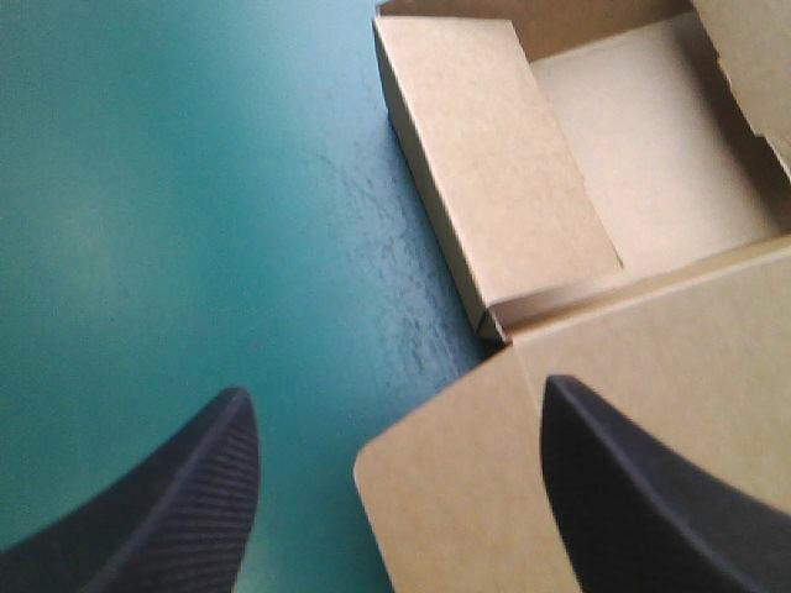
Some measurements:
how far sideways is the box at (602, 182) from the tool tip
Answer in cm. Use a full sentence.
The TCP must translate sideways to align with the box at (602, 182), by 14.5 cm right.
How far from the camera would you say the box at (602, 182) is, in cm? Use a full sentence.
From the viewpoint of this photo, the box at (602, 182) is 41.7 cm away.
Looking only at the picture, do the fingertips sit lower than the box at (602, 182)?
Yes.
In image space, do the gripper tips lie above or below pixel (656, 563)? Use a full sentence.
The gripper tips appear above pixel (656, 563) in the frame.
